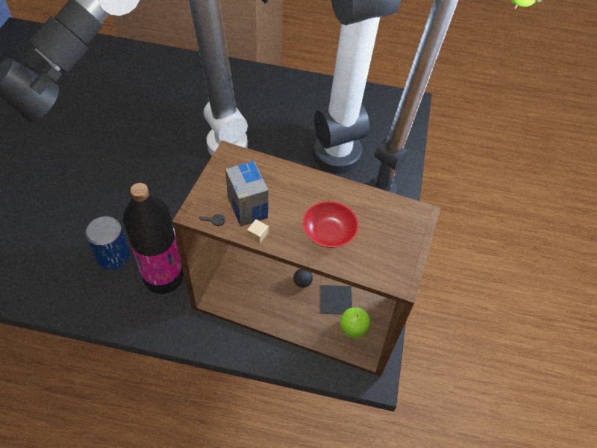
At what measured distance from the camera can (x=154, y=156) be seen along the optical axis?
1.493 metres

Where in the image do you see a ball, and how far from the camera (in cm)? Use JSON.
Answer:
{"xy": [302, 278], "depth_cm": 124.5}

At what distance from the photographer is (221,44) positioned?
48.16 inches

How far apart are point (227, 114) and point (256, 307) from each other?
0.472 m

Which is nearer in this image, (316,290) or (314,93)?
(316,290)

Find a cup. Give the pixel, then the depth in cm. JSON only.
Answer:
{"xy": [22, 92], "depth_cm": 105.5}

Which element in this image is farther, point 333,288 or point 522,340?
point 522,340

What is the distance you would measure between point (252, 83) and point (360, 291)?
28.84 inches

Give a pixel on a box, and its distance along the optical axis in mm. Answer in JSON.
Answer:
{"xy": [247, 193], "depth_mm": 927}

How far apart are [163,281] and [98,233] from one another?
0.170m

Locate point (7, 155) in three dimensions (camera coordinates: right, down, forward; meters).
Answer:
(-0.741, -0.174, 1.470)

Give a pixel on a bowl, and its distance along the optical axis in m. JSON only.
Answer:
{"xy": [330, 224], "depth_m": 0.991}

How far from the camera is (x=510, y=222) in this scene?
232.2 centimetres

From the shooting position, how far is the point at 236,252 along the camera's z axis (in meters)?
1.321

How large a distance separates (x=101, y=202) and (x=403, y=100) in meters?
0.752

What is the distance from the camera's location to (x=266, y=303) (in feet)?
4.102

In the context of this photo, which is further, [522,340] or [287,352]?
[522,340]

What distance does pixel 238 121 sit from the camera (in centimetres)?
140.6

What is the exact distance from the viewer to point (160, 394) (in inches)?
73.02

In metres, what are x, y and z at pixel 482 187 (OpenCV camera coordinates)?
(0.770, -0.152, 2.421)

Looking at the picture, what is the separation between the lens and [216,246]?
1.231m
